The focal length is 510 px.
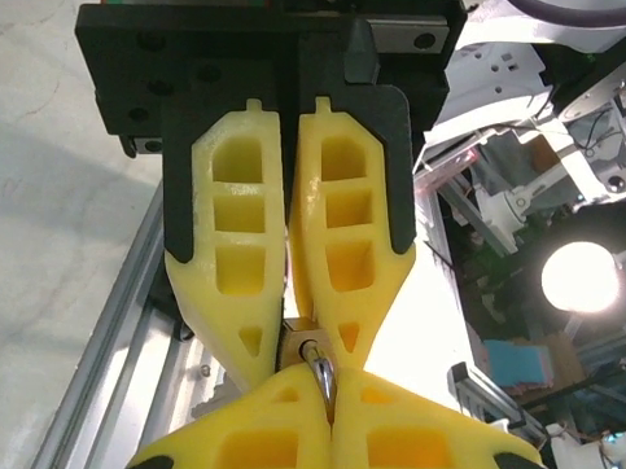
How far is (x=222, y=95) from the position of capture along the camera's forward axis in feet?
0.375

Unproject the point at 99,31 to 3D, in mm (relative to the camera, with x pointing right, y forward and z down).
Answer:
(-49, 114, -46)

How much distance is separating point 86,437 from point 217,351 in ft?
0.838

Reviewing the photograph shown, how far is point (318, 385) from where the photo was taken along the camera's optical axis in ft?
0.278

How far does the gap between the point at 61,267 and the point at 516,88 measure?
357 mm

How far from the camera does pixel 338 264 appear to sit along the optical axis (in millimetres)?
113

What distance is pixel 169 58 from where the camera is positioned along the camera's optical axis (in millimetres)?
123

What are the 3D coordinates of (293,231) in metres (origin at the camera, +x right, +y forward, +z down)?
(-0.004, 0.119, -0.001)

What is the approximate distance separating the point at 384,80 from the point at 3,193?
307mm

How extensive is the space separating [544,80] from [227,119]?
34.8 centimetres

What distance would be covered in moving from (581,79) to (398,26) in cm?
31.4

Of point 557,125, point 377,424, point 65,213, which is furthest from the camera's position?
point 557,125

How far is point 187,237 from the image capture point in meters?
0.107

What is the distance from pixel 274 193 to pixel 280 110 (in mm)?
26

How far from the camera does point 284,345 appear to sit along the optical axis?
104mm

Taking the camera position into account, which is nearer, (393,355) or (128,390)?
(128,390)

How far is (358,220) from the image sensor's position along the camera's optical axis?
0.116 meters

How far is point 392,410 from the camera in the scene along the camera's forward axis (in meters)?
0.076

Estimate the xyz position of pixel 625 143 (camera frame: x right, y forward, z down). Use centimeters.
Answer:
(42.4, 66.8, -12.4)

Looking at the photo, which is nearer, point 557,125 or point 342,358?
point 342,358

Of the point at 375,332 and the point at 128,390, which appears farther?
the point at 128,390

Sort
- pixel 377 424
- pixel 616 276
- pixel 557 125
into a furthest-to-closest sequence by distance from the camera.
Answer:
pixel 616 276 > pixel 557 125 > pixel 377 424

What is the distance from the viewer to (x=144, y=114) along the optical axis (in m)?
0.144
